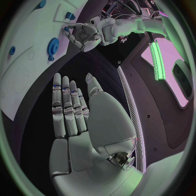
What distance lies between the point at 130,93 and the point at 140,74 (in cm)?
72.9

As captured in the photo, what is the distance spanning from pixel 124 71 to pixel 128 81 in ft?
1.961

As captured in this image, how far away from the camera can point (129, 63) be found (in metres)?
2.171

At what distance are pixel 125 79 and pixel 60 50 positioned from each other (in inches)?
99.81

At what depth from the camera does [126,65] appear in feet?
7.649

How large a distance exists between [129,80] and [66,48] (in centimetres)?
236.7

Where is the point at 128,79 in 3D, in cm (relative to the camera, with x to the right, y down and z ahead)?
(137.0, -66.0, 210.3)

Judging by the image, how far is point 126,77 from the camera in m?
2.197

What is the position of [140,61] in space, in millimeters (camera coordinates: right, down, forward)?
(1844, -1234, 1673)

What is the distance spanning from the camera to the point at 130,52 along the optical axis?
2265 millimetres

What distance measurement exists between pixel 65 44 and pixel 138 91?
82.73 inches

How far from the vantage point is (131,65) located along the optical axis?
206.4 centimetres

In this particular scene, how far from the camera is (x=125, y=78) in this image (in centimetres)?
224.7

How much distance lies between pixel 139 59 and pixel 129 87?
1139 millimetres

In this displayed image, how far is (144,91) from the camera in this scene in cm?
136.8

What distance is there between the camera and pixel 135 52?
1.945 m

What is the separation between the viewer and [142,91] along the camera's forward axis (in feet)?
4.655

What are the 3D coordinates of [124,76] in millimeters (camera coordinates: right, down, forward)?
(1317, -827, 2325)
